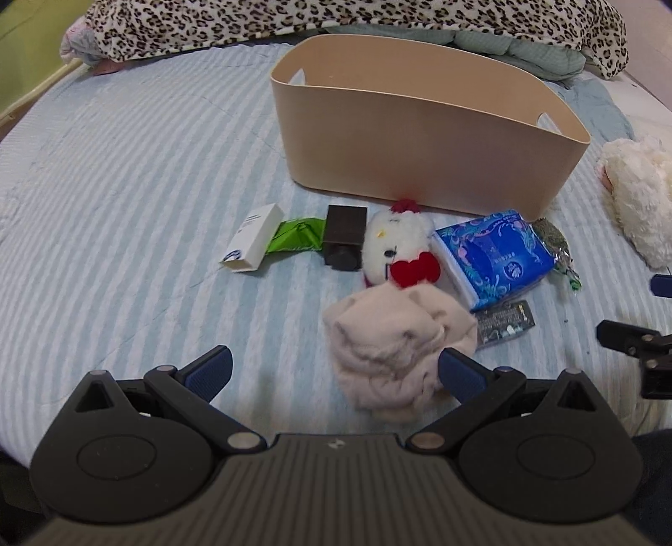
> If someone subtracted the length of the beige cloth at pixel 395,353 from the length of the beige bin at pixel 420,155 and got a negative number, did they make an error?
Yes
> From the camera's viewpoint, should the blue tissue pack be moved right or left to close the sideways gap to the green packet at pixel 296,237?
Left
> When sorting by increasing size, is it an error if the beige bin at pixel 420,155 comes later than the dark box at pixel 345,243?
No
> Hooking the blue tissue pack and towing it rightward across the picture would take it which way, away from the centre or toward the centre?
Away from the centre
